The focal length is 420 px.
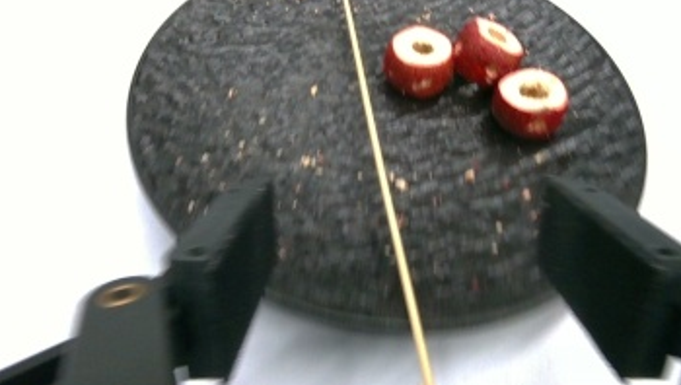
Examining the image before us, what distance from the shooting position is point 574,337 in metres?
0.144

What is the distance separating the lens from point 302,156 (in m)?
0.167

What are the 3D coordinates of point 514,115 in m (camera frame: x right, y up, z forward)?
(0.070, 0.031, 0.166)

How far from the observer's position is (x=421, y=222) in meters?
0.152

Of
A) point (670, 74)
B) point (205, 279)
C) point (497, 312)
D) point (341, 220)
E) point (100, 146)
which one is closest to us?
point (205, 279)

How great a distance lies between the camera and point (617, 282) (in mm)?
73

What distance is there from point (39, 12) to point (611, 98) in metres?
0.284

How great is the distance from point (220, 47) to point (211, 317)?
15.2cm

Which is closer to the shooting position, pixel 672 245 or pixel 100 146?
pixel 672 245

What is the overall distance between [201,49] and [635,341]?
0.602 ft

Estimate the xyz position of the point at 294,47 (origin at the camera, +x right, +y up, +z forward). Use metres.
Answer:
(-0.022, 0.069, 0.199)

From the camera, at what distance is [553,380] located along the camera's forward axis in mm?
136

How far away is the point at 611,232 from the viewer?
0.074 meters

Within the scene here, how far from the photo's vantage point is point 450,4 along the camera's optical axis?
8.61 inches

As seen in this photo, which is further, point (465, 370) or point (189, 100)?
point (189, 100)

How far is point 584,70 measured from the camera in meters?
0.187

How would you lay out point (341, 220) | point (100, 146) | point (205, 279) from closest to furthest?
point (205, 279), point (341, 220), point (100, 146)

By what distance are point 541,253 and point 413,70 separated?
4.06 inches

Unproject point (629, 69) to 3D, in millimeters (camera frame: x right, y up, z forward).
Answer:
(158, 68, 220)

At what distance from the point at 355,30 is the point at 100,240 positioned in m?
0.147

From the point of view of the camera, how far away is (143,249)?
0.513ft

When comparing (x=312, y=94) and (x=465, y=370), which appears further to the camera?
(x=312, y=94)

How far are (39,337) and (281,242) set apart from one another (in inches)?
3.22
